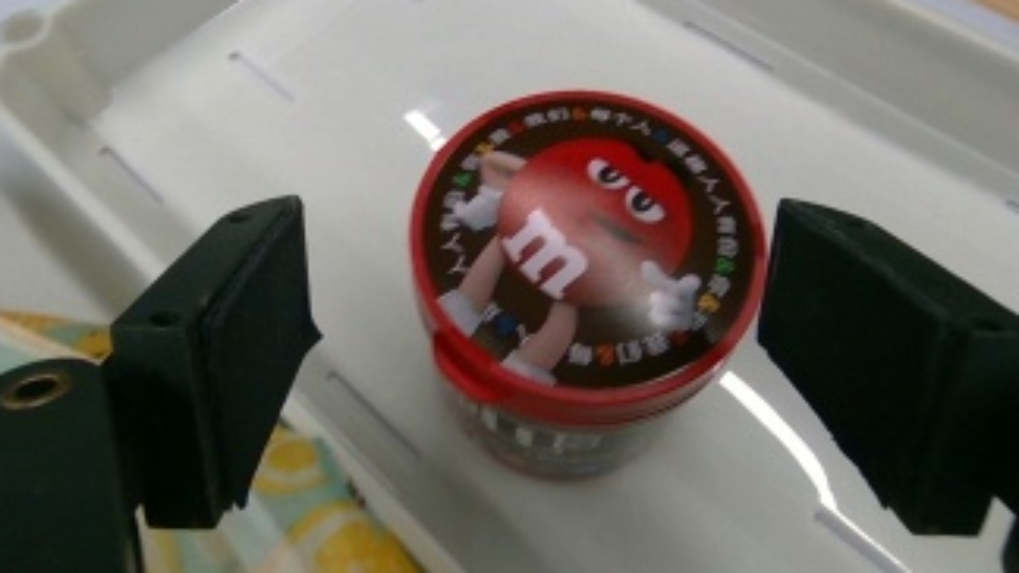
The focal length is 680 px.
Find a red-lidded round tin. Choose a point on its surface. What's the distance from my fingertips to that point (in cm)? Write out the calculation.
Where the fingertips would meet: pixel (530, 269), depth ≈ 11.2 cm
Red-lidded round tin: pixel (586, 240), depth ≈ 11.8 cm
Forward = object depth − fingertip depth = 11.8 − 11.2 = 0.6 cm
Right of the fingertips ≈ 1.0 cm
Down from the fingertips ≈ -0.4 cm
Straight-line distance = √(forward² + right² + down²) = √(0.6² + 1.0² + (-0.4)²) = 1.2 cm
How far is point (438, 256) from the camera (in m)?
0.119
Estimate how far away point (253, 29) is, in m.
0.253
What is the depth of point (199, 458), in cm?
7.0
